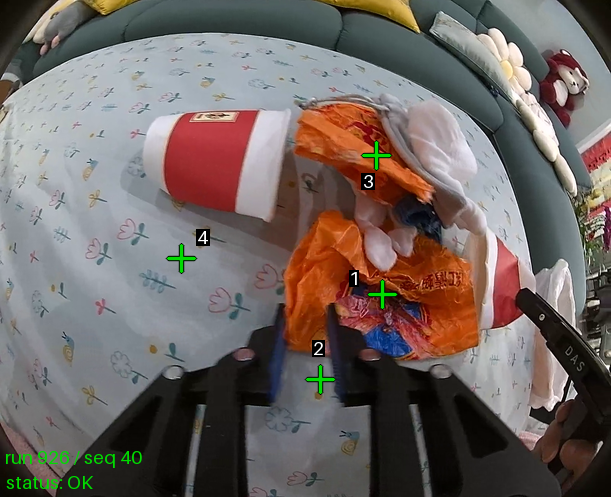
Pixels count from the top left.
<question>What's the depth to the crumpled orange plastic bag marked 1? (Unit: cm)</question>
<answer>13.5</answer>
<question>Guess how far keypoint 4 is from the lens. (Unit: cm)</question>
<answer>12.6</answer>
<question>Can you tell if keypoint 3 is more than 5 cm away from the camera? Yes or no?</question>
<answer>yes</answer>
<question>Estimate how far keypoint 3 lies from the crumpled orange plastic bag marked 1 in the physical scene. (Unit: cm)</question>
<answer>8.1</answer>
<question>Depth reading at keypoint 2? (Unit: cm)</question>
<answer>12.4</answer>
